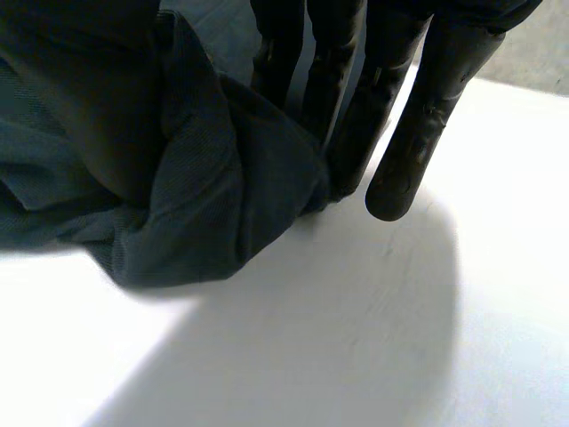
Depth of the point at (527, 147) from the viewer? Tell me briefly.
Roughly 24.1 centimeters.
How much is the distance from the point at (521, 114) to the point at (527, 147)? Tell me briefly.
Estimated: 13.1 centimeters.
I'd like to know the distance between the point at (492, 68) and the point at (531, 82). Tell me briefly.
Around 5.9 centimeters, point to point.
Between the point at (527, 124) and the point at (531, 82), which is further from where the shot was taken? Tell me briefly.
Looks like the point at (531, 82).
